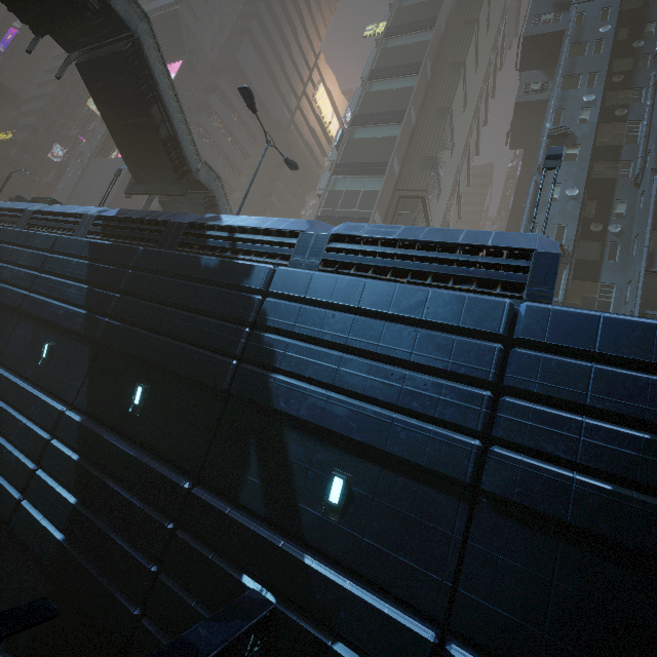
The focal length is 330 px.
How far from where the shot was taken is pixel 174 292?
10.4 meters

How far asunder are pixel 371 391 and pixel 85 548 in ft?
28.2

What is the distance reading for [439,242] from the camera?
8016mm

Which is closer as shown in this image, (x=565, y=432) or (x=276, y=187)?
(x=565, y=432)

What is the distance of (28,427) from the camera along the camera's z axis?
11.1 m

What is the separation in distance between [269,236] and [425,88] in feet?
113

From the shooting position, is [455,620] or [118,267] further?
[118,267]

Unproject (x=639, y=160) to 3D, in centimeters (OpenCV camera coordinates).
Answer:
(1931, -1043, 2042)

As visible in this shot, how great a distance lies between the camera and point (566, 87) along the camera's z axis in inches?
906

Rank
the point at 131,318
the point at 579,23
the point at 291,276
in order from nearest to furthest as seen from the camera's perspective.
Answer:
1. the point at 291,276
2. the point at 131,318
3. the point at 579,23

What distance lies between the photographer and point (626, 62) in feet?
77.0

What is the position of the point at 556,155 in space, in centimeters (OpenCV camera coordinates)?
(708, -536, 1019)

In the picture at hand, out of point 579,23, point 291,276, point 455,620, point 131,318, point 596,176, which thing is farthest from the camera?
point 579,23

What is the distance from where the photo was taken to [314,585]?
6215 mm

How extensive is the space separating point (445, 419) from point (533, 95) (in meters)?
39.7

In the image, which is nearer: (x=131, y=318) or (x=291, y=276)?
(x=291, y=276)

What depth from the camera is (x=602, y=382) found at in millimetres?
5516

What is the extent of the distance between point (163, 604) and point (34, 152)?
6688cm

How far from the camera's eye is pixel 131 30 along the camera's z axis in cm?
1430

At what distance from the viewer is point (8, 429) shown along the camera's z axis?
1145 centimetres

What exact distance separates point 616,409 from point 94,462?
12.4 meters

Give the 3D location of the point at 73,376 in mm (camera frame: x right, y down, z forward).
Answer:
(-8809, 1648, 11344)

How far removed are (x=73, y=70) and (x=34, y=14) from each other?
55271 mm
